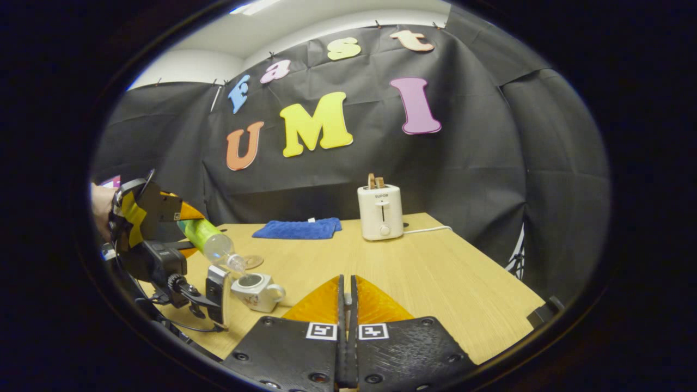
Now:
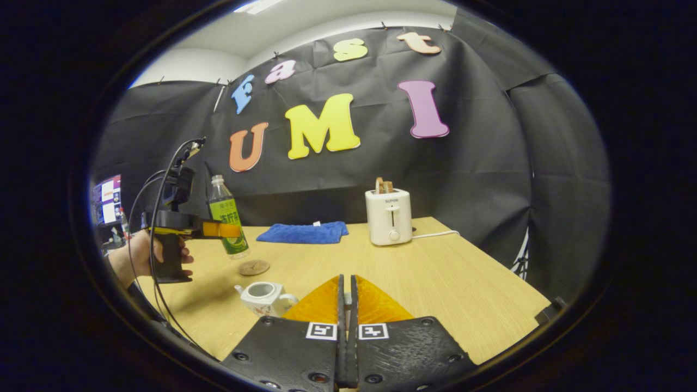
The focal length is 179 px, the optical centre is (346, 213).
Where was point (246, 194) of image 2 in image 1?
[243, 191]
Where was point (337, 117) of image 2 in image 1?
[331, 115]
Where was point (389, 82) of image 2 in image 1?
[382, 80]
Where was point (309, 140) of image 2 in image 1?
[303, 138]
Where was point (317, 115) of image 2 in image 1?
[310, 113]
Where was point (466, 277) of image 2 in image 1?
[455, 271]
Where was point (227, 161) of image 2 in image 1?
[224, 160]
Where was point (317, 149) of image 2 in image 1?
[311, 147]
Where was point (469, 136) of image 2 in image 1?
[461, 132]
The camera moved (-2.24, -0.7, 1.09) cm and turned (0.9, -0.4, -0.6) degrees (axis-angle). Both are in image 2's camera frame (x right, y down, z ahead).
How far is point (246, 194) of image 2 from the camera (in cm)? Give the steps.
Match in image 1: (243, 191)
Lens distortion: too large to triangulate
Estimated depth ≈ 98.6 cm
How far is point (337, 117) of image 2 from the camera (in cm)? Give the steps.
Match in image 1: (331, 115)
Lens distortion: too large to triangulate
Estimated depth ≈ 73.0 cm
